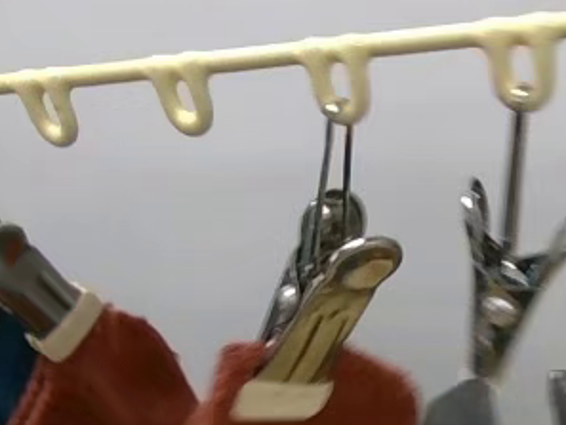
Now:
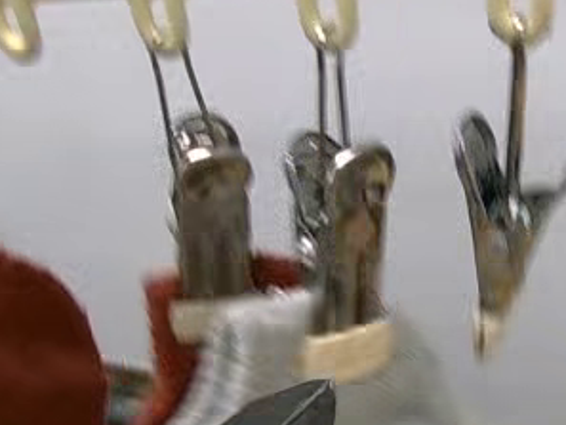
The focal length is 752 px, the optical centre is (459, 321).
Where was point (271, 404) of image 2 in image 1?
on the gripper
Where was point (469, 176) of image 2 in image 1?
moved
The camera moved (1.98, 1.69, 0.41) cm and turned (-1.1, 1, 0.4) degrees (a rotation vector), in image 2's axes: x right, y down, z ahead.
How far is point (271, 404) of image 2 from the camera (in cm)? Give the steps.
Same point in image 1: it moves with the camera, so can't triangulate
Depth ≈ 9.1 cm
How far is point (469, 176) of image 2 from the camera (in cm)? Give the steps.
Same point in image 1: it moved, so can't triangulate
Depth ≈ 16.9 cm
